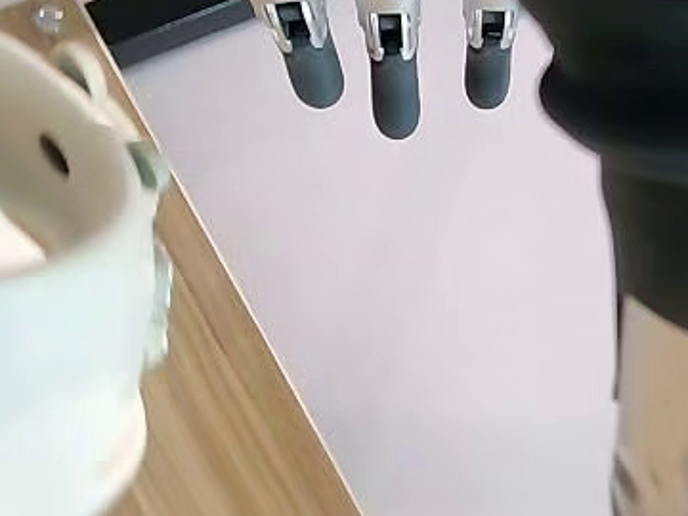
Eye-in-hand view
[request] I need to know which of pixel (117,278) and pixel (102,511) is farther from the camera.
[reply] pixel (102,511)
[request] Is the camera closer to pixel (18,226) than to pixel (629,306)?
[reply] No.
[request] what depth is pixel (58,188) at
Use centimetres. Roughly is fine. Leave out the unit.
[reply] 15
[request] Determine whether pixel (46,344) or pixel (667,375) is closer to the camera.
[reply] pixel (667,375)
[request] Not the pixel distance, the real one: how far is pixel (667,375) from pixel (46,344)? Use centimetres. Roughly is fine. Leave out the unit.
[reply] 12
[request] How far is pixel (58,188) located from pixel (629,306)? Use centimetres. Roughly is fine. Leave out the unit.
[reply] 13
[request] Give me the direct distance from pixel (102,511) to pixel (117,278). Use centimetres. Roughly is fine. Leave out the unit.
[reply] 8
